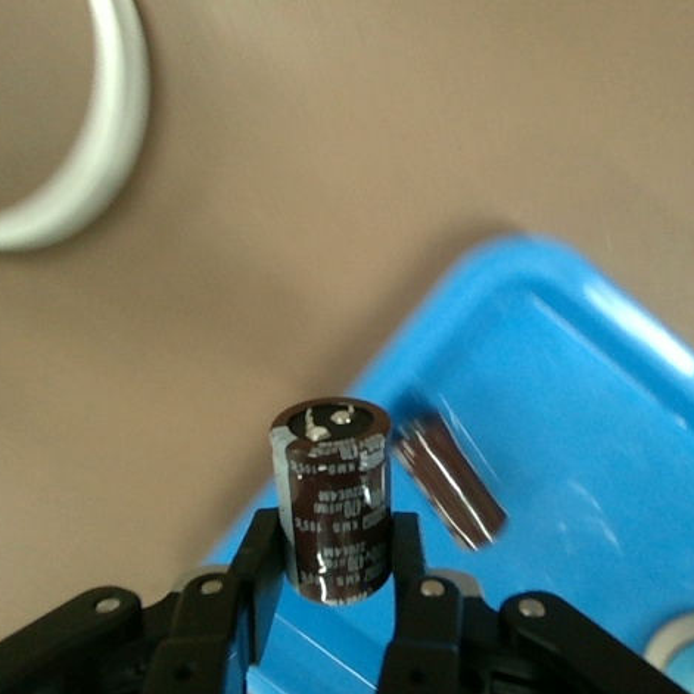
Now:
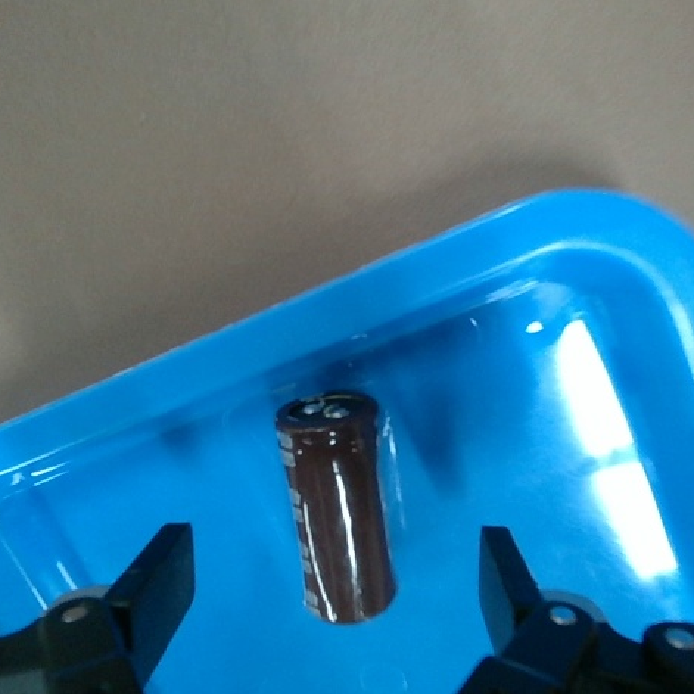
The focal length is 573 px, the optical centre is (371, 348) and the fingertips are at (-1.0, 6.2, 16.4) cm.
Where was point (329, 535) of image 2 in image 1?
[450, 497]
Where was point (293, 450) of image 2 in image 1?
[408, 457]
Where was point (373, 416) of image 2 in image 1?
[441, 421]
